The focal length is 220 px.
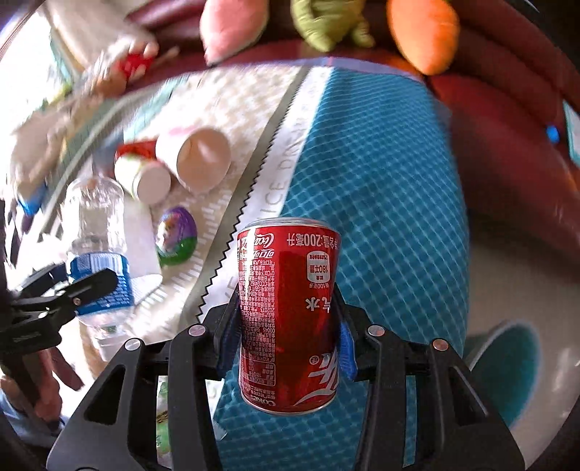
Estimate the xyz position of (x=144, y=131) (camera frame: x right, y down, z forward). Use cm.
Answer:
(-26.9, -19.4, 32.8)

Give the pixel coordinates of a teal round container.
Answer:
(508, 362)

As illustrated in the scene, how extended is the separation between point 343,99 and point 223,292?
0.297 meters

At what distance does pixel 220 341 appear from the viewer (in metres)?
0.072

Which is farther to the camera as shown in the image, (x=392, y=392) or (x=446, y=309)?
(x=446, y=309)

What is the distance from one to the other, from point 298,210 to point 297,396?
0.162 metres

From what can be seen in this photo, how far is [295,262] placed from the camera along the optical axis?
0.087 m

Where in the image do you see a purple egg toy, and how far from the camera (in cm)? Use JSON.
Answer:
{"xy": [178, 236], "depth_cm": 20.3}

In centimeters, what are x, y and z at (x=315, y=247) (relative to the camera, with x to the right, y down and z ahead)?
(1.2, 0.6, 9.0)

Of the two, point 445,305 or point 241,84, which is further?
point 241,84

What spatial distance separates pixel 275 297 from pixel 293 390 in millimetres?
43

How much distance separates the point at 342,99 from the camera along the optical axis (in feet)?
0.903

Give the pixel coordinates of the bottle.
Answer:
[98, 225]

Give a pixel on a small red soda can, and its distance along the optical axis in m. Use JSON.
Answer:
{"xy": [286, 290], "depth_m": 0.085}

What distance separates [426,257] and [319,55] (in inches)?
22.24

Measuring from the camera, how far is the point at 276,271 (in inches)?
3.41

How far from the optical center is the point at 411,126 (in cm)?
23.8

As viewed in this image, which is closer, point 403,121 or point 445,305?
point 445,305

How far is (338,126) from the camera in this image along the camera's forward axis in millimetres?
250

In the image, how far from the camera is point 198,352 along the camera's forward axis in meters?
0.067

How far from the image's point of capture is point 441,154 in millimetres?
216
